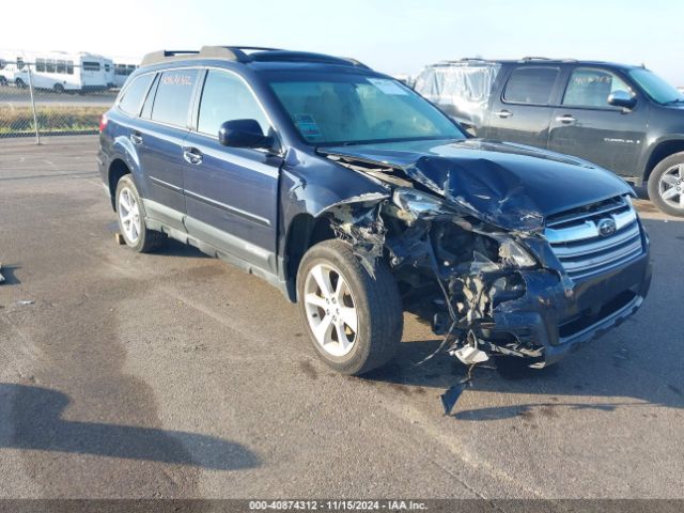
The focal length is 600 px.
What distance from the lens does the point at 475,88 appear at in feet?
30.9

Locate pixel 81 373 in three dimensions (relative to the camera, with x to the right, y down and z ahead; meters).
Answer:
(-1.60, 0.72, 3.67)

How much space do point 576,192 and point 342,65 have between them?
8.01 feet

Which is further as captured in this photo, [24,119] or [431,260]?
[24,119]

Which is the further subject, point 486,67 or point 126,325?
point 486,67

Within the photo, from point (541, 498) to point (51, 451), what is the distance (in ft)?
7.60

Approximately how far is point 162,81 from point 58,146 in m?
11.5

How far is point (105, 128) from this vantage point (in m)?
6.29

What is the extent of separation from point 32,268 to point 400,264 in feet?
13.1

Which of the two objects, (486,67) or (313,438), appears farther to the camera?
(486,67)

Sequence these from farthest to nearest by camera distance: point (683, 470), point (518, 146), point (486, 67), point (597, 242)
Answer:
point (486, 67), point (518, 146), point (597, 242), point (683, 470)

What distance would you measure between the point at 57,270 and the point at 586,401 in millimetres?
4640

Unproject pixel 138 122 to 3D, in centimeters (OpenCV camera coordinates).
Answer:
(-194, -128, 568)

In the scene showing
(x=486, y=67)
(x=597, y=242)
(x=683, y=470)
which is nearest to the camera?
(x=683, y=470)

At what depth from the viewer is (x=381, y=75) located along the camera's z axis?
5.14 meters

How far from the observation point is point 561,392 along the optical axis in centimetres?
348

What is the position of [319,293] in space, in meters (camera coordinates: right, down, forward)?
(-0.15, 0.23, 3.77)

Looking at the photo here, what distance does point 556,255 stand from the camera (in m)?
3.08

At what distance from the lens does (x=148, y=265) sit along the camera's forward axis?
5.79 m

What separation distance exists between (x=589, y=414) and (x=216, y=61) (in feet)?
12.1

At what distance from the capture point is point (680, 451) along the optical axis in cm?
295

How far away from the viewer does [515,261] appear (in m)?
3.03

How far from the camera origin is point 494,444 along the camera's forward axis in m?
3.00
